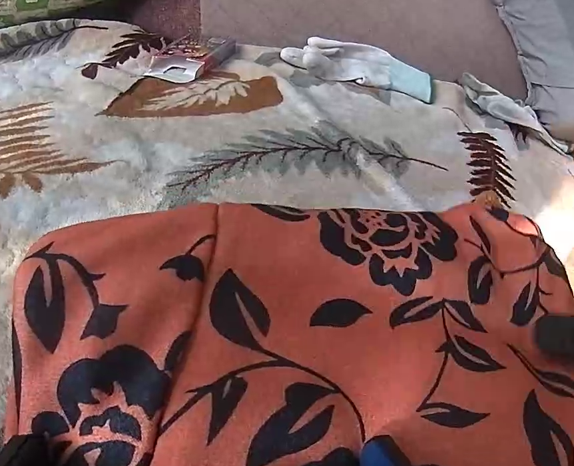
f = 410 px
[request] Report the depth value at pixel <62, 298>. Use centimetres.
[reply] 11.0
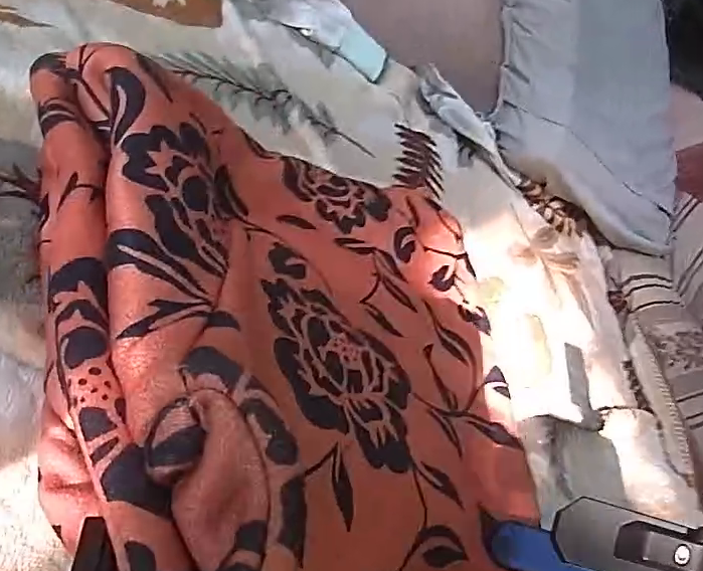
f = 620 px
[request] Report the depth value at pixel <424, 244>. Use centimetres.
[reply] 32.3
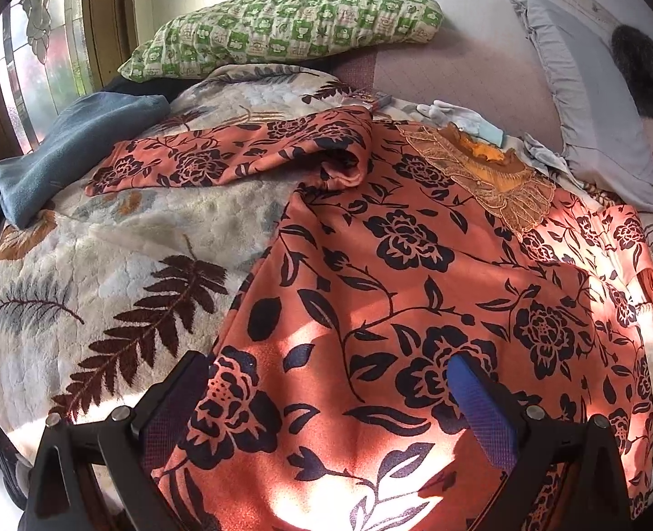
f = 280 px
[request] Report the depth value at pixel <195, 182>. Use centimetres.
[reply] 26.3
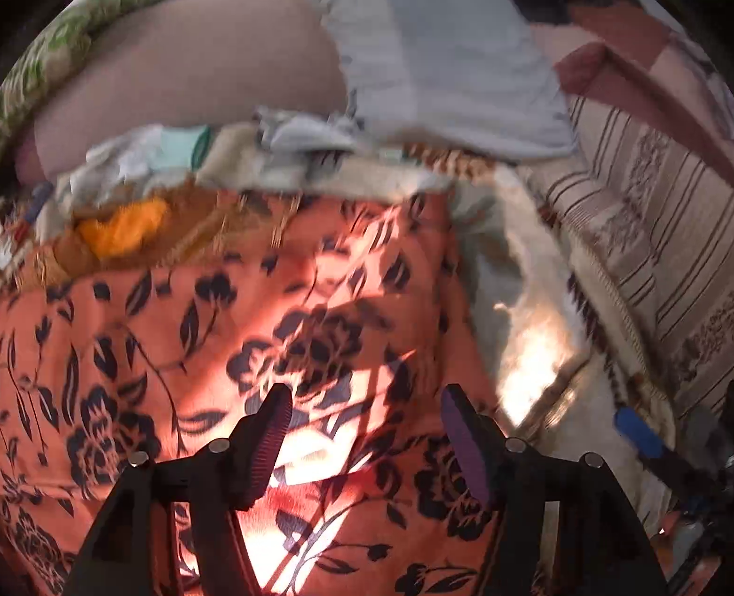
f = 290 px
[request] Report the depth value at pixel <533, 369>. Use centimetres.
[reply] 22.3
